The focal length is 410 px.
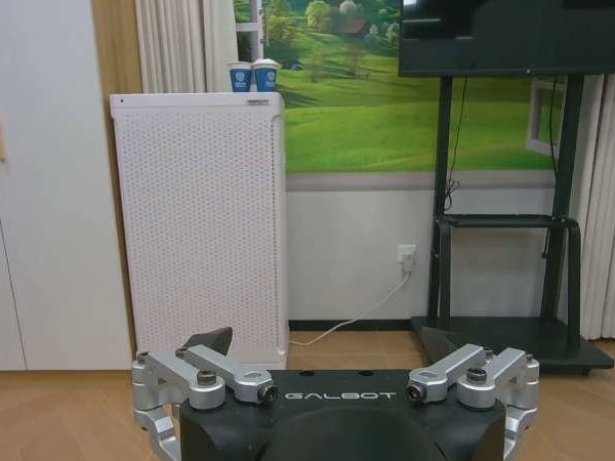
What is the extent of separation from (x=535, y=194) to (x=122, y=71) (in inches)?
71.44

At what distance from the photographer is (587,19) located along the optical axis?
148.5 centimetres

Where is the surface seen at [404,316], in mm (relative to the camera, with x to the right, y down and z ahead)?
(477, 423, 1986)

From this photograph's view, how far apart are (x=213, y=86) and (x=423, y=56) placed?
0.832 meters

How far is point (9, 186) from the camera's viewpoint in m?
1.372

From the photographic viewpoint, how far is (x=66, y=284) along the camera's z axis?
4.716 ft

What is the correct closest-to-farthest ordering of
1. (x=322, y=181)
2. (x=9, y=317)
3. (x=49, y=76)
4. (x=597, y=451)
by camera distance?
(x=597, y=451), (x=49, y=76), (x=9, y=317), (x=322, y=181)

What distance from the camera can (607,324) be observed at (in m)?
1.819

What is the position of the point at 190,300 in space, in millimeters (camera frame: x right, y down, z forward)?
(-425, 255, 1457)

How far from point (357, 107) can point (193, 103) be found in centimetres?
76.7

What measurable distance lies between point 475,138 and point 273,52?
96.7 cm

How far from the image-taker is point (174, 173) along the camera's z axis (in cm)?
136.8

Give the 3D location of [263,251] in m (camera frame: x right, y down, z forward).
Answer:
(-0.153, 0.074, 1.417)

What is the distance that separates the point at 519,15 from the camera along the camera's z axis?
1.488 meters

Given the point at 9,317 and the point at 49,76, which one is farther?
the point at 9,317

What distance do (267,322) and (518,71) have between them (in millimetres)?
1325

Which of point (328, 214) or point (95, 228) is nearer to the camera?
point (95, 228)

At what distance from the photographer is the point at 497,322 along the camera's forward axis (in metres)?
1.872

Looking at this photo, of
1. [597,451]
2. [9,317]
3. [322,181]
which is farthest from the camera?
[322,181]

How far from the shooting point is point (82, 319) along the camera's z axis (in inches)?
57.62

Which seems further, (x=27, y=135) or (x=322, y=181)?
(x=322, y=181)

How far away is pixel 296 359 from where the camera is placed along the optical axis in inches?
68.21

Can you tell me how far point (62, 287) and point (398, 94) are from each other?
154.8 centimetres
